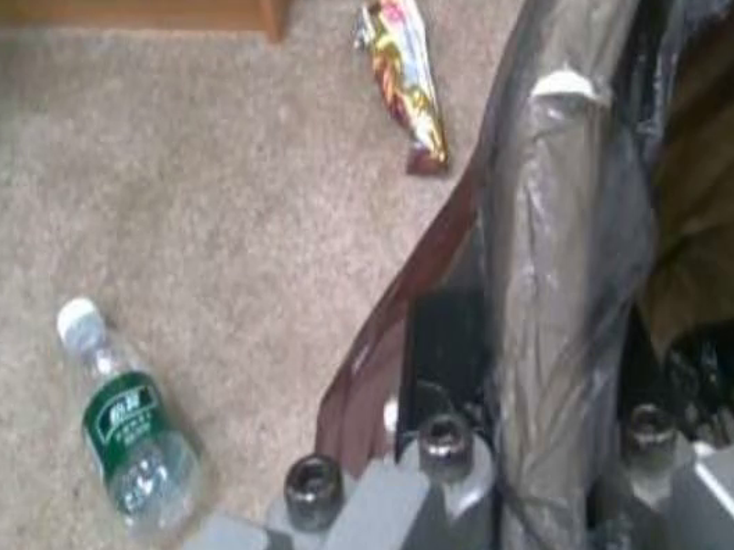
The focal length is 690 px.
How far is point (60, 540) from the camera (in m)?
0.55
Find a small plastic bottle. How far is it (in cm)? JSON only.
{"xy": [146, 461], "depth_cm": 51.8}
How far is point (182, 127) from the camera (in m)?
0.74
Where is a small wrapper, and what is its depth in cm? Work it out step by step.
Location: (392, 35)
Edge pixels: (376, 0), (444, 170)
Size in pixels = √((444 − 376)² + (170 − 0)²) = 183 px
Physical size ≈ 19.6 cm
Depth = focal length × physical size ÷ size in pixels = 690 × 19.6 ÷ 183 = 73.9 cm
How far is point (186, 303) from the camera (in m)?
0.64
